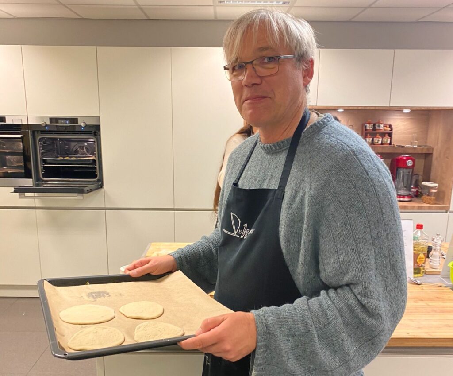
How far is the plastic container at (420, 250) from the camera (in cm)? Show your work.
Edge pixels: (419, 223), (419, 277)
Physical size ≈ 24.4 cm
Apparent size = 277 - 223 = 54 px
Focal length ≈ 350 px
Distance from the camera = focal length × physical size / apparent size = 350 × 24.4 / 54 = 158.1 cm
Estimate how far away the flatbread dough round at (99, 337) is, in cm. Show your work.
Edge pixels: (67, 343), (123, 335)
Physical size ≈ 12.4 cm
Apparent size = √((123 - 67)² + (343 - 335)²) = 57 px
Distance from the camera = focal length × physical size / apparent size = 350 × 12.4 / 57 = 76.1 cm
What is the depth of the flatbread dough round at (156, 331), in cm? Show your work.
Edge pixels: (133, 335), (183, 329)
Physical size ≈ 11.5 cm
Apparent size = √((183 - 133)² + (335 - 329)²) = 50 px
Distance from the camera = focal length × physical size / apparent size = 350 × 11.5 / 50 = 80.5 cm
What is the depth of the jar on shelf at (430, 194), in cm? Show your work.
Edge pixels: (429, 181), (429, 204)
Physical size ≈ 20.1 cm
Apparent size = 204 - 181 = 23 px
Distance from the camera = focal length × physical size / apparent size = 350 × 20.1 / 23 = 305.9 cm
